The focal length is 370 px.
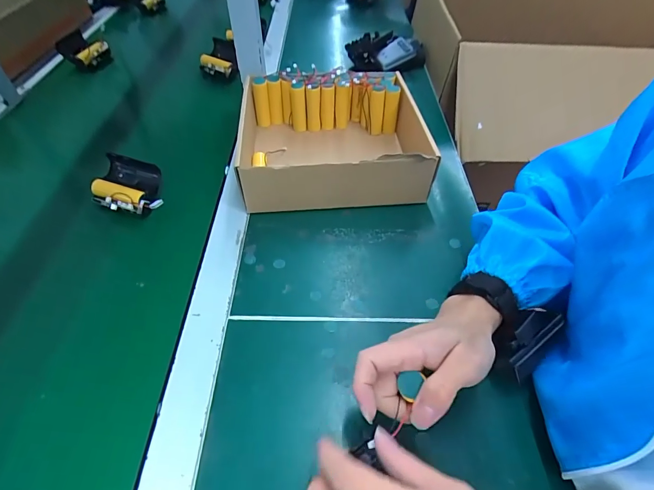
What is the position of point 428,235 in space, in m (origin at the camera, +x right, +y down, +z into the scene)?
(0.124, -0.012, 0.445)

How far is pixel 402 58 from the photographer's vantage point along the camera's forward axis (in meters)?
0.703

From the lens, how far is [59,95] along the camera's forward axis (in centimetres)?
72.1

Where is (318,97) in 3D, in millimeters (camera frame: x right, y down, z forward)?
(-13, -220, 548)

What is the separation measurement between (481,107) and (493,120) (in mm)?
30

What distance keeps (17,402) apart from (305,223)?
2.699 feet

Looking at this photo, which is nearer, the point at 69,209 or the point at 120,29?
the point at 69,209

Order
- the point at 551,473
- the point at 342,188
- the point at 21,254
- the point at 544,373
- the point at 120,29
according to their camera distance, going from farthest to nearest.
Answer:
the point at 120,29 → the point at 21,254 → the point at 342,188 → the point at 544,373 → the point at 551,473

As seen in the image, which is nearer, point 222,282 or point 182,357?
point 182,357

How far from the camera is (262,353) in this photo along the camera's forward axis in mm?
354

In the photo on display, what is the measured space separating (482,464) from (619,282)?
0.179m

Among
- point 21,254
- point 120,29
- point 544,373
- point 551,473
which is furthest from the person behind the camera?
point 120,29

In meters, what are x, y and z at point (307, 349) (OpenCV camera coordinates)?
(-0.019, 0.102, 0.356)

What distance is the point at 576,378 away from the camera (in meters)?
0.272

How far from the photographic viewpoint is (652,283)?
0.221m

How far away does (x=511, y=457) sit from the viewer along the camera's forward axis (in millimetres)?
302

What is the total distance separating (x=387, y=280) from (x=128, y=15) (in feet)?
3.464

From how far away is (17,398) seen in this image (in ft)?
2.641

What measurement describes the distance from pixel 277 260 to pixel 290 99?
0.901ft

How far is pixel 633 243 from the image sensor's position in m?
0.240

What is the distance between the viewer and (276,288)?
1.306 feet

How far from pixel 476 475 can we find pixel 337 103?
48.7cm
